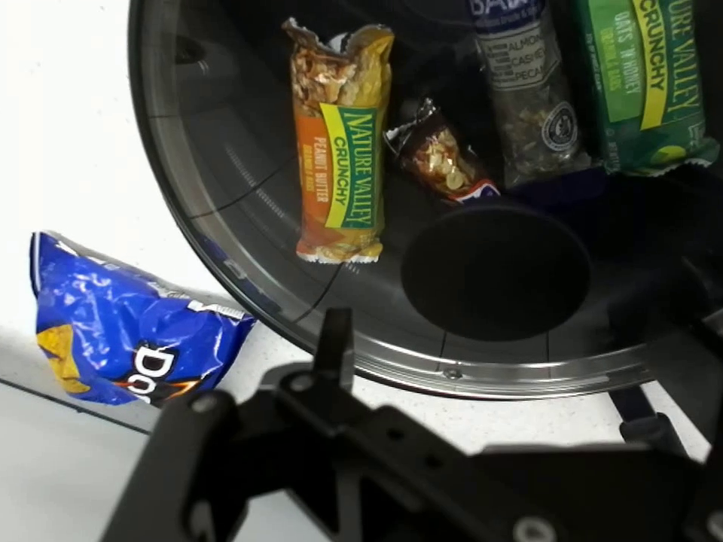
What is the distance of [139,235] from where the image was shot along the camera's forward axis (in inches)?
13.67

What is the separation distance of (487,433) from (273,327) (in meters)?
0.22

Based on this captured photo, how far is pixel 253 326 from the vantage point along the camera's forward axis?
38.6 centimetres

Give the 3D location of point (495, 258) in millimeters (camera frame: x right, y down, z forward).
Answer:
(39, -4, 158)

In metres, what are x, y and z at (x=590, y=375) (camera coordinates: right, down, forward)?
(0.121, 0.055, 0.284)

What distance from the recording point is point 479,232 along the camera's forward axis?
15.4 cm

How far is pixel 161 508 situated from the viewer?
8.3 centimetres

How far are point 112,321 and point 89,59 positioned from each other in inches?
5.87

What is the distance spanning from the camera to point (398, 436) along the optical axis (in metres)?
0.09

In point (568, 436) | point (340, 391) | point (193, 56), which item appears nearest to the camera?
point (340, 391)

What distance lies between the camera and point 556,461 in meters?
0.09

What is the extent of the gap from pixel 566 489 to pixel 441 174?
0.572ft

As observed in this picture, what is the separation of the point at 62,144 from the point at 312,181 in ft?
0.49

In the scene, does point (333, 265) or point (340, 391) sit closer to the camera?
point (340, 391)

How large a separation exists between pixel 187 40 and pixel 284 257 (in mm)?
122

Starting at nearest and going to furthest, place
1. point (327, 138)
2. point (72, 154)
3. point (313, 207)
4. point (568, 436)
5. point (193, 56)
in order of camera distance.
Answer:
point (193, 56)
point (327, 138)
point (313, 207)
point (72, 154)
point (568, 436)

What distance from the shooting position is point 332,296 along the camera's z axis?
1.037 ft

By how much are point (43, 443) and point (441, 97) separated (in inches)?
16.58

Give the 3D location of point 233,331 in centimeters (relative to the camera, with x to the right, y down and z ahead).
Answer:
(-7.8, 3.7, 34.5)

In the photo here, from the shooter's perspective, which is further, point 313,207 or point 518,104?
point 313,207

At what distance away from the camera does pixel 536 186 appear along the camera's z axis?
257 mm

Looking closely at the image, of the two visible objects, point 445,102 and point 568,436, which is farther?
point 568,436

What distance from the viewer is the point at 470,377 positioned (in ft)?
1.00
